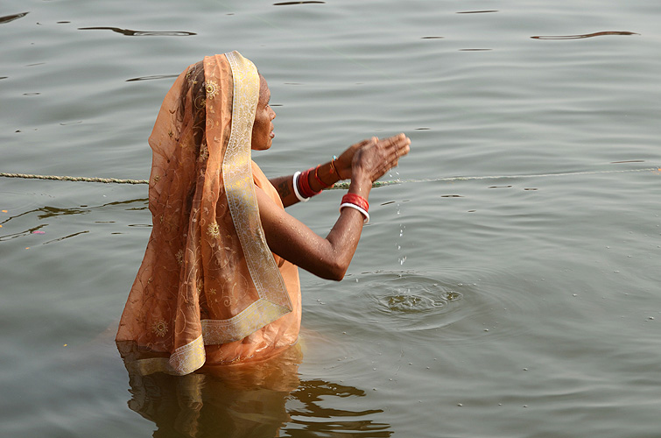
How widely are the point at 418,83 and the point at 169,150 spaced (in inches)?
211

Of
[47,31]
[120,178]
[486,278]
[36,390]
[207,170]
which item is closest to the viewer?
[207,170]

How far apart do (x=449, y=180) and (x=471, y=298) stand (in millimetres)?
1833

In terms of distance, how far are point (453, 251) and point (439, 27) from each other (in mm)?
5880

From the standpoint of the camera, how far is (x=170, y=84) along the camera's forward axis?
8219 millimetres

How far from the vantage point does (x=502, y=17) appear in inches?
406

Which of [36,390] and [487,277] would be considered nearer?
[36,390]

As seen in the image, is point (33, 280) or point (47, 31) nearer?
point (33, 280)

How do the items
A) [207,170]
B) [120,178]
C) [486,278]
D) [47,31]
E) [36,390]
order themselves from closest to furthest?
[207,170], [36,390], [486,278], [120,178], [47,31]

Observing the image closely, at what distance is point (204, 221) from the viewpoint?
2.86 metres

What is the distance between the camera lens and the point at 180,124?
2.90m

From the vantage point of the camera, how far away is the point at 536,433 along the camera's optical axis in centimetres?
301

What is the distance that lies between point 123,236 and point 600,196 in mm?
3114

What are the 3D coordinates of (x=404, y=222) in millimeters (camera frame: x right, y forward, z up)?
(468, 5191, -20)

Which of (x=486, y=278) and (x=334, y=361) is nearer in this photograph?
(x=334, y=361)

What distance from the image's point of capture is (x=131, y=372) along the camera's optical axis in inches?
129

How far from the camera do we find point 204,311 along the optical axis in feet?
10.0

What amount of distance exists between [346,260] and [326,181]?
71 centimetres

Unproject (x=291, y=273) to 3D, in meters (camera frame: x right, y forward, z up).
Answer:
(-0.16, 3.32, -0.22)

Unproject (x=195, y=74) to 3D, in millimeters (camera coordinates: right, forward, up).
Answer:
(-470, 2840, 505)

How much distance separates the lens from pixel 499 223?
514 centimetres

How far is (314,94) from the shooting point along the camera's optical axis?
7.86m

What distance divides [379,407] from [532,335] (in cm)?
97
